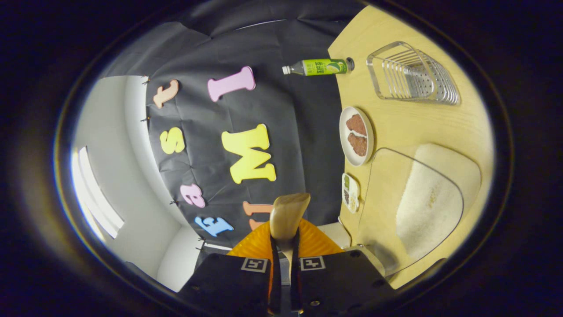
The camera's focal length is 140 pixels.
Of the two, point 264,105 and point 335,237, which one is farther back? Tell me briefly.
The more distant is point 264,105.
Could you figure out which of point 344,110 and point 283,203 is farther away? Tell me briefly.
Point 344,110, it's more distant.
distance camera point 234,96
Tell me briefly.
Maybe 69.6 cm.
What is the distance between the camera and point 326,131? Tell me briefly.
Roughly 73.1 cm from the viewpoint.
